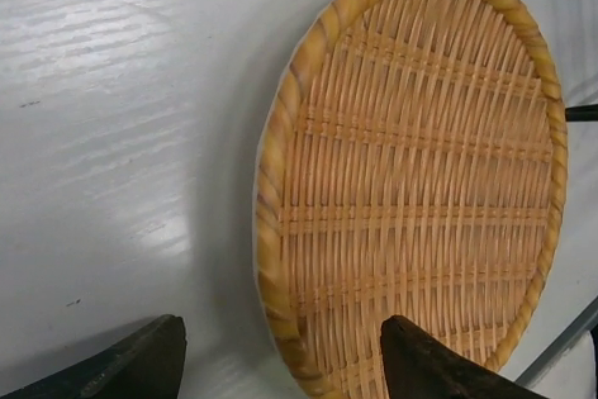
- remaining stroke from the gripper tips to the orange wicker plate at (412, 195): 6.3 cm
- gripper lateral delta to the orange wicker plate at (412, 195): right 4.9 cm
